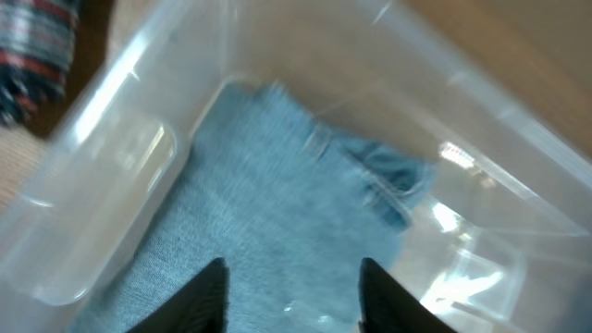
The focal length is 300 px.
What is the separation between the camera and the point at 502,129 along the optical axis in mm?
324

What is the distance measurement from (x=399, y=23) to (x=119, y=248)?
30.4 cm

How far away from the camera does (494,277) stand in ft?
1.01

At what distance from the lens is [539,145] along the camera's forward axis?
1.106ft

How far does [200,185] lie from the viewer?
0.17 metres

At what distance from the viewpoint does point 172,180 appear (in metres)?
0.16

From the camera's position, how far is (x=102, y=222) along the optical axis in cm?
13.8

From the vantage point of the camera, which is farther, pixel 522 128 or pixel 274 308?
pixel 522 128

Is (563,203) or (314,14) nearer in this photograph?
(314,14)

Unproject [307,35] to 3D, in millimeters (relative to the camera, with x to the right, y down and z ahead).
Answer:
(9, -119, 271)

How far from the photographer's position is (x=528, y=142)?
0.33m

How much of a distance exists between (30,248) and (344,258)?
167 millimetres

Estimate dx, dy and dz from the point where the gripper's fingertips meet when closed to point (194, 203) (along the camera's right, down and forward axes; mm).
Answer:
(-57, -13, 75)

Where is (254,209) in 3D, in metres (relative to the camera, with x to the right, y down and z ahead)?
(-0.026, 0.026, 0.183)

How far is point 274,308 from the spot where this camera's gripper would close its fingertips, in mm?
118

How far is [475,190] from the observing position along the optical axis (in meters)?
0.31

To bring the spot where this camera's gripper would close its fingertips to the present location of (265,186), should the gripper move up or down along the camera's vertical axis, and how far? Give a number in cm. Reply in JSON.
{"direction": "up", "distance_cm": 2.2}

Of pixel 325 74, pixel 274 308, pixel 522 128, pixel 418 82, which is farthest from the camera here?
pixel 522 128

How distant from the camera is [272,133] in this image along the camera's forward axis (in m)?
0.19

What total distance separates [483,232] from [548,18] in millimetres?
234

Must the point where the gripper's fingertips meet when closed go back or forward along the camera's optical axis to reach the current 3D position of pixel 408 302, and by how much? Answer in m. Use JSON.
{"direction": "back", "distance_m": 0.030}

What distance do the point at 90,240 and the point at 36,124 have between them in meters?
0.13

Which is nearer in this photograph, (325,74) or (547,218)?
(325,74)

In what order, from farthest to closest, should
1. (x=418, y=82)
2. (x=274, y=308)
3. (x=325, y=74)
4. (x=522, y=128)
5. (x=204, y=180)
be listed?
(x=522, y=128), (x=418, y=82), (x=325, y=74), (x=274, y=308), (x=204, y=180)

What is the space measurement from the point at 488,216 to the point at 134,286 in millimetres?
323

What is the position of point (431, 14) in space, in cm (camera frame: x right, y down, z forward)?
(14.0, -15.9, 31.0)

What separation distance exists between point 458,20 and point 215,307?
36.4 centimetres
